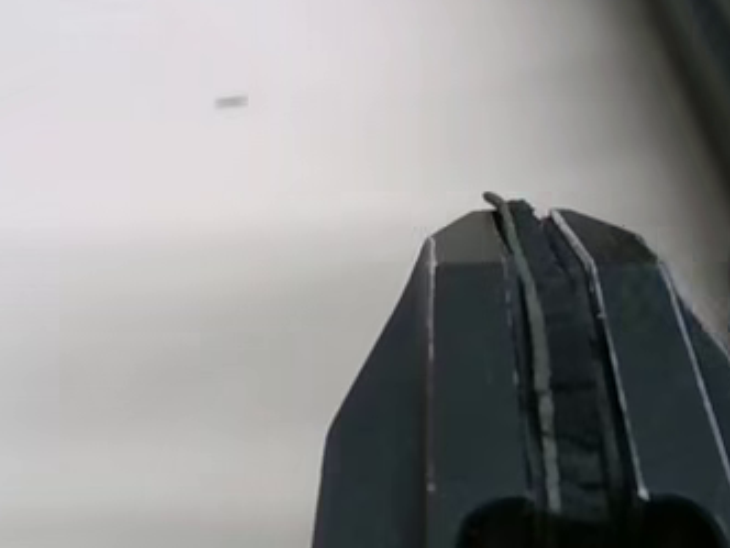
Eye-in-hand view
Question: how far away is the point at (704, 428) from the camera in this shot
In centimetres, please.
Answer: 5.8 centimetres.

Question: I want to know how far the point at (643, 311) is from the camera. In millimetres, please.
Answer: 65 millimetres.

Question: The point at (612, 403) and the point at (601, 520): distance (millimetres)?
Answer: 9 millimetres.

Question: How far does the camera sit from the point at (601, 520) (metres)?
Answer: 0.055 metres.

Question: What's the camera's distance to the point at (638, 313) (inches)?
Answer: 2.6 inches.

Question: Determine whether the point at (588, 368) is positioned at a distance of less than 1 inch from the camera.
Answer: No.

